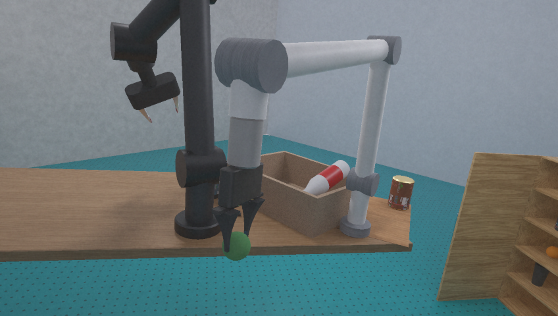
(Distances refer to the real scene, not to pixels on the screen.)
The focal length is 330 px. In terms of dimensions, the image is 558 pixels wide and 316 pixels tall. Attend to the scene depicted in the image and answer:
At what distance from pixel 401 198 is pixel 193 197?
0.718 m

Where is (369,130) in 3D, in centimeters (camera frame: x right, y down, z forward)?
(23.9, -7.2, 87.9)

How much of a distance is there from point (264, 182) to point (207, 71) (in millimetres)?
377

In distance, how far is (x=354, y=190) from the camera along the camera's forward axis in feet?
3.096

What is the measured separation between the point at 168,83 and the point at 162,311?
111.2cm

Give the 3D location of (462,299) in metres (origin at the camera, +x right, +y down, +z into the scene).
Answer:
(1.031, 0.791, 1.866)

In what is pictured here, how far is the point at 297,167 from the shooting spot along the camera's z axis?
4.305ft

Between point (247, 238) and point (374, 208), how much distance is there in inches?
31.01

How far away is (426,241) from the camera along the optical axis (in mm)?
2505

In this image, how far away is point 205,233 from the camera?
0.864m

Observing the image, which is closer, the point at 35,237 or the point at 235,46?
the point at 235,46

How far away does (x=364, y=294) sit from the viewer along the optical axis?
6.019 feet

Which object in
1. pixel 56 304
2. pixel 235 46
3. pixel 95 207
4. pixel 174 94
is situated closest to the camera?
pixel 235 46

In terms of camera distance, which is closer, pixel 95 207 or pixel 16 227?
pixel 16 227

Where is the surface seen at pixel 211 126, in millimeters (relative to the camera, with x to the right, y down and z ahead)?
(-172, -80, 851)

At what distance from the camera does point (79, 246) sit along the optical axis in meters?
0.784

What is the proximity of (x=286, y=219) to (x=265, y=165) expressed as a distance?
0.346 meters

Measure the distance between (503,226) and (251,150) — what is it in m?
1.849

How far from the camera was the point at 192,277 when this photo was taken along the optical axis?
1835mm

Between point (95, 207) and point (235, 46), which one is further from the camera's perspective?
point (95, 207)

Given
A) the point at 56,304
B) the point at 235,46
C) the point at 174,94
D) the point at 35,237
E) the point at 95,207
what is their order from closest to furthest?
the point at 235,46 → the point at 35,237 → the point at 95,207 → the point at 174,94 → the point at 56,304

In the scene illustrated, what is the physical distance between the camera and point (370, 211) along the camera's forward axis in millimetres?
1149

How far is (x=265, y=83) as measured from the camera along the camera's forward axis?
422mm
